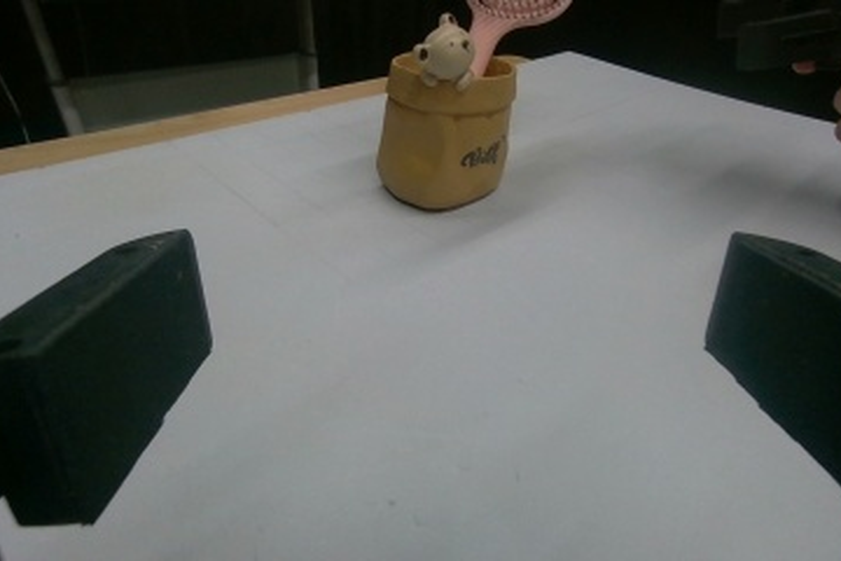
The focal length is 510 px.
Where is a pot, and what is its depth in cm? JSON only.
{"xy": [447, 134], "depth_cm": 28.4}
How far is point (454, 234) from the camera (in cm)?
29.4
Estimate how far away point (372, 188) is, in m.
0.333
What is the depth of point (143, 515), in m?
0.152
